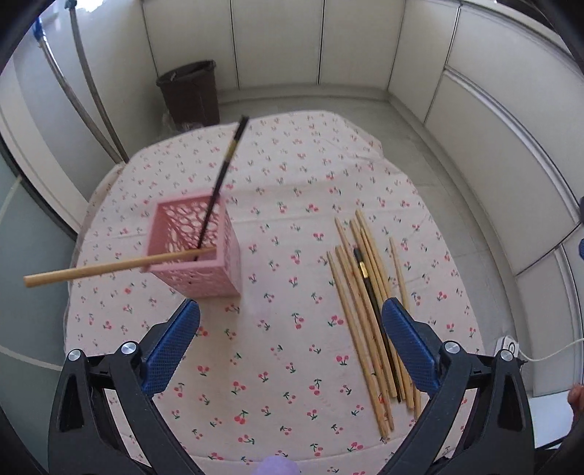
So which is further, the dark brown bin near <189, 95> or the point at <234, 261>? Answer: dark brown bin near <189, 95>
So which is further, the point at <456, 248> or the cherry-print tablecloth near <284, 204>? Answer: point at <456, 248>
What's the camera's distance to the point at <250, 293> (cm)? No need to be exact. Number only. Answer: 25
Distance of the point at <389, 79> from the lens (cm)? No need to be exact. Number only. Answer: 93
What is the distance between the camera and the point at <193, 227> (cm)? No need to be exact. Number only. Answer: 23
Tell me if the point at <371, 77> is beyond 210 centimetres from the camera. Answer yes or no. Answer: no
